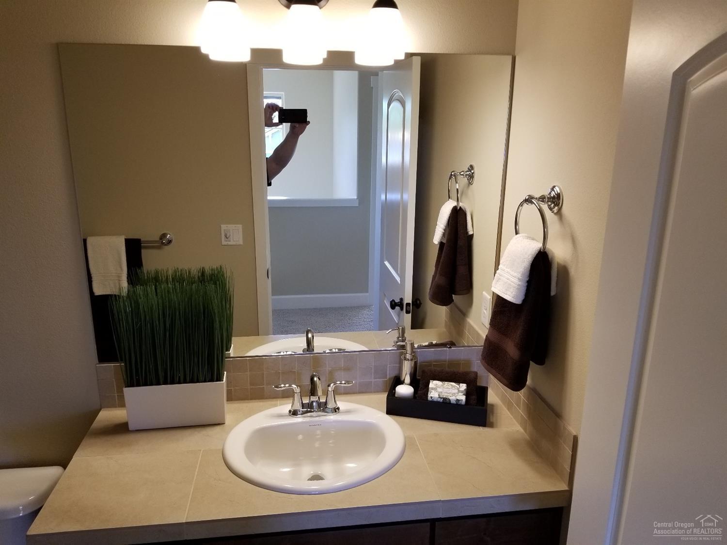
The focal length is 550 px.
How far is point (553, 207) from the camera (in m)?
1.377
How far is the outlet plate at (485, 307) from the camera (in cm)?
193.8
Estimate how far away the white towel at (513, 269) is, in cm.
143.9
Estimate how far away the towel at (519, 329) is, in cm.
149.6
